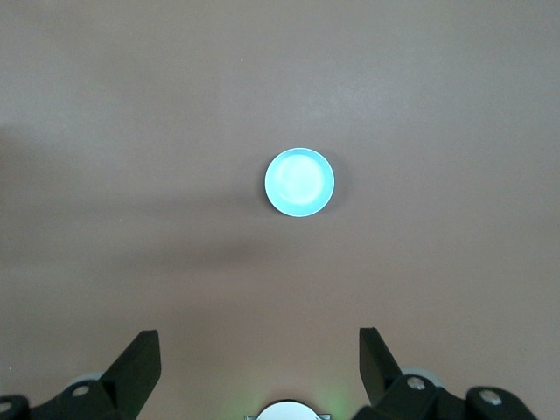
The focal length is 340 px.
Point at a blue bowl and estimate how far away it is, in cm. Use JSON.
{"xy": [300, 177], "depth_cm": 61.3}
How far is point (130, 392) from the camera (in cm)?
12.2
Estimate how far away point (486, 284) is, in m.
0.660
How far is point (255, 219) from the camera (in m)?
0.637
